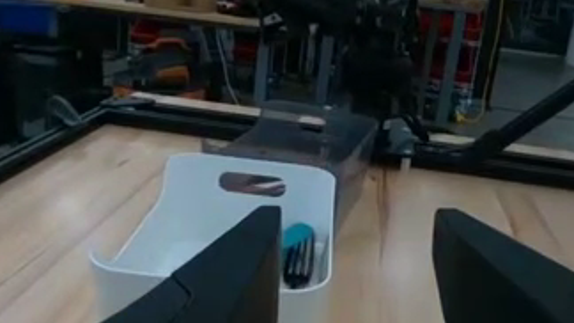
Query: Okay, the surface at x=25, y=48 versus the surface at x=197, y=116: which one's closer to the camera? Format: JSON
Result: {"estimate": "surface at x=197, y=116"}
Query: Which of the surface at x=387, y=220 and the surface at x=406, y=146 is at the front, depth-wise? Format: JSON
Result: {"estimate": "surface at x=387, y=220"}
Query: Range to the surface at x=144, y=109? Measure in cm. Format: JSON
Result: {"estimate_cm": 85.4}
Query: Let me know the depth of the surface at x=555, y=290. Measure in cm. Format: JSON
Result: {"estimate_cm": 7.1}
